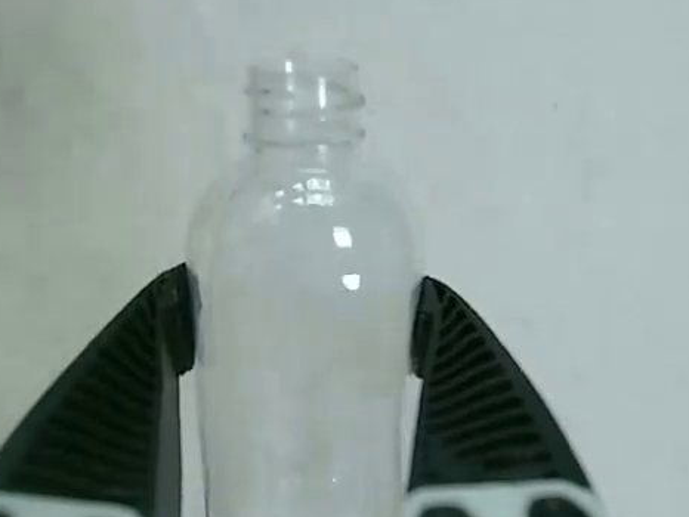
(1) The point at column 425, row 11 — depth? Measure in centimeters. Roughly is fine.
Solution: 24 cm.
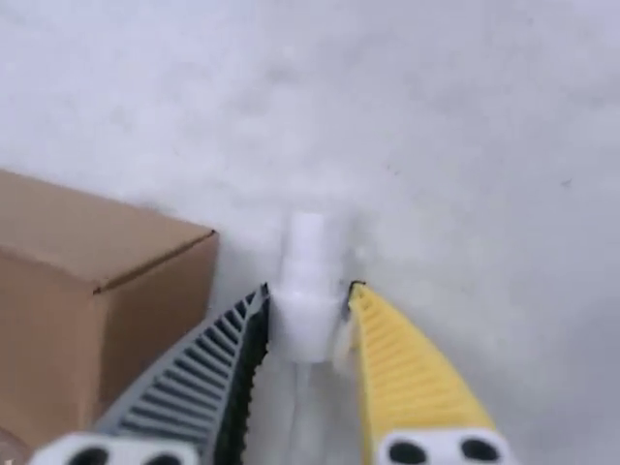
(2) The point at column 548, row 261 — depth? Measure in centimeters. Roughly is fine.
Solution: 12 cm.
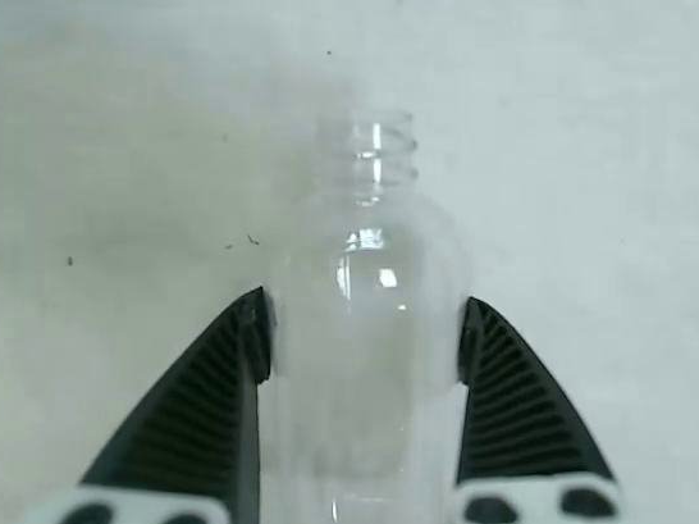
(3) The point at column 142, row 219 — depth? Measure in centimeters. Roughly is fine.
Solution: 14 cm.
